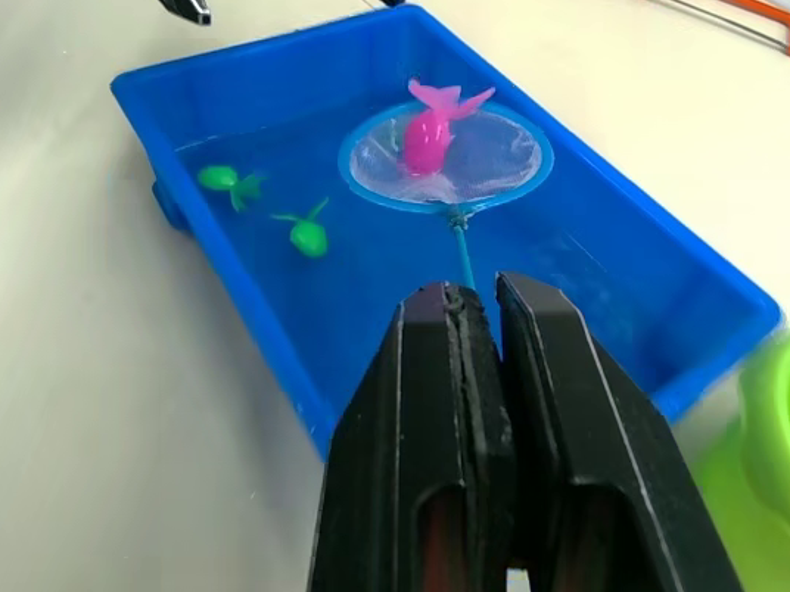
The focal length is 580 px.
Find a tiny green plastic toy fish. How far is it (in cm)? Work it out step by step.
Location: (215, 177)
Edge pixels: (198, 178), (259, 196)
Size in the image = sqrt((259 - 198)^2 + (196 - 178)^2) = 64 px
True size ≈ 3.4 cm
Depth = focal length * true size / size in the image = 580 * 3.4 / 64 = 30.8 cm
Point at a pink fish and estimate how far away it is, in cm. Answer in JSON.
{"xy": [429, 139], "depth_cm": 21.8}
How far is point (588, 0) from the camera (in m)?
0.576
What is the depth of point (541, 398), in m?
0.063
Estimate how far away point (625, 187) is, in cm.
28.0
